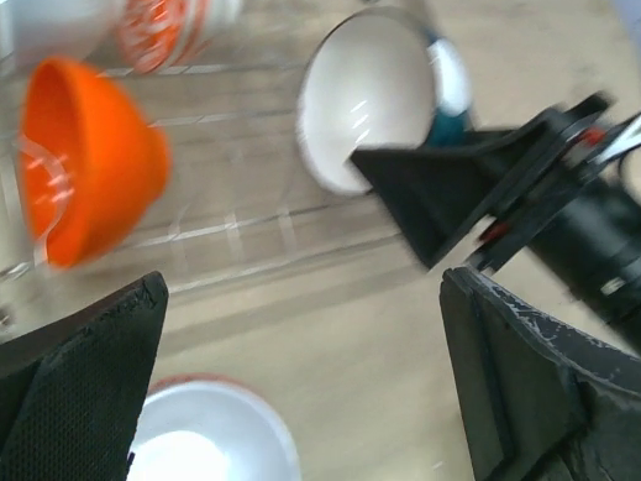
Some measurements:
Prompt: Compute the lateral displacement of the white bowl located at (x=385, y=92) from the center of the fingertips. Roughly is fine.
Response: 4cm right

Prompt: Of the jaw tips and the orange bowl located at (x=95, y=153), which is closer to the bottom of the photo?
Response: The jaw tips

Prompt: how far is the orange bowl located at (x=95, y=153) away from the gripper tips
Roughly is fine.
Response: 16cm

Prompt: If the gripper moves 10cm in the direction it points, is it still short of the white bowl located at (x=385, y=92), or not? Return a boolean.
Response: True

